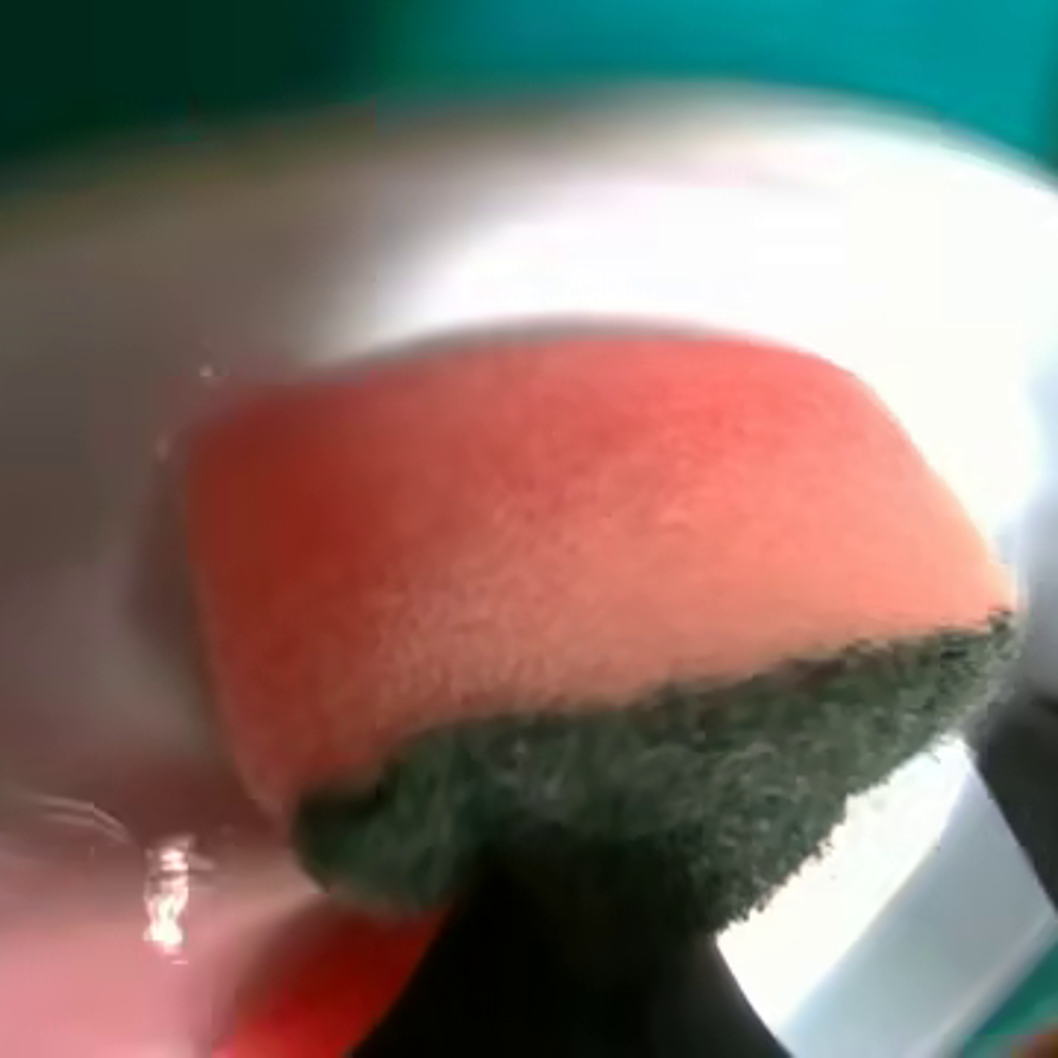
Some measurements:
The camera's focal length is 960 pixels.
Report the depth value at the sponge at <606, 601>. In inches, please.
2.6
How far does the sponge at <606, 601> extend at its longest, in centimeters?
6.6
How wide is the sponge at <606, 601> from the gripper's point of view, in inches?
1.7
